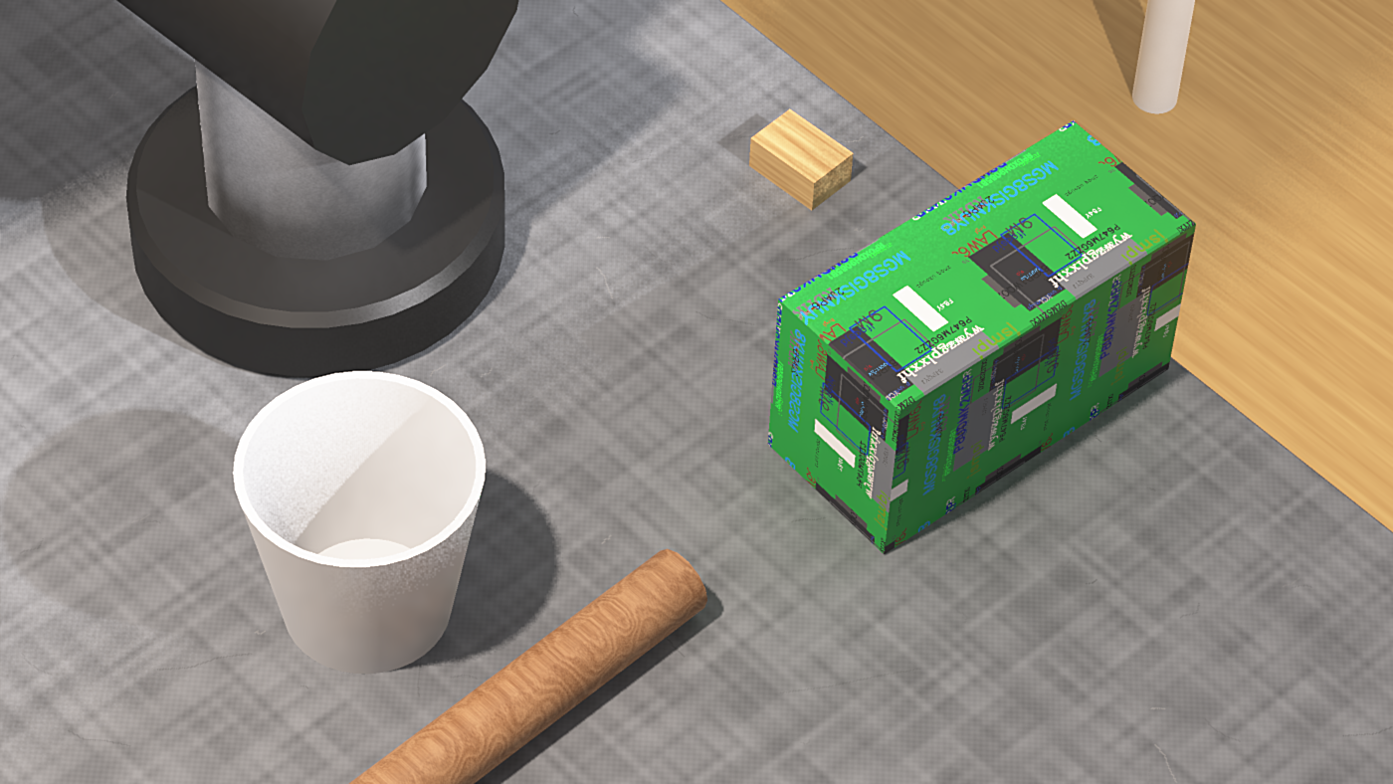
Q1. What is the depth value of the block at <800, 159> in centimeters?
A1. Approximately 149 cm.

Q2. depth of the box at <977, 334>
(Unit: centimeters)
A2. I'd say 135 cm.

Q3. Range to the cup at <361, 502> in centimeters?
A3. I'd say 137 cm.

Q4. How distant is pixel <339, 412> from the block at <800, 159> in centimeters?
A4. Somewhere around 24 cm.

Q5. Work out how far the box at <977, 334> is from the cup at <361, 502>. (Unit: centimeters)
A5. That's roughly 22 cm.

